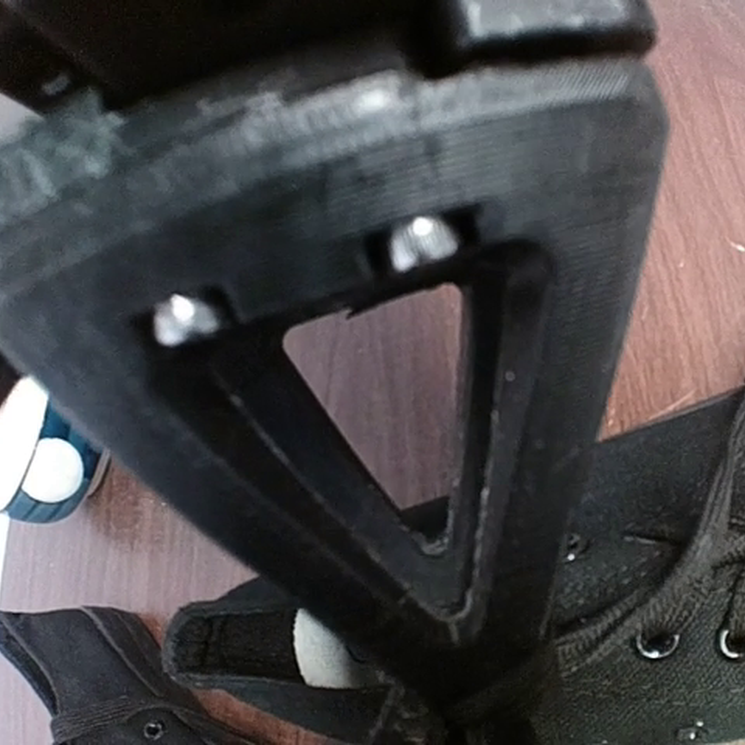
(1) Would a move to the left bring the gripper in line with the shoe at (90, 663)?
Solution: yep
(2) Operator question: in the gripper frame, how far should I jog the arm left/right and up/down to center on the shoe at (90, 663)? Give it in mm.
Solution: left 155 and down 90
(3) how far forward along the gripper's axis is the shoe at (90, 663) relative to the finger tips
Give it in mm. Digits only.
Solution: 38
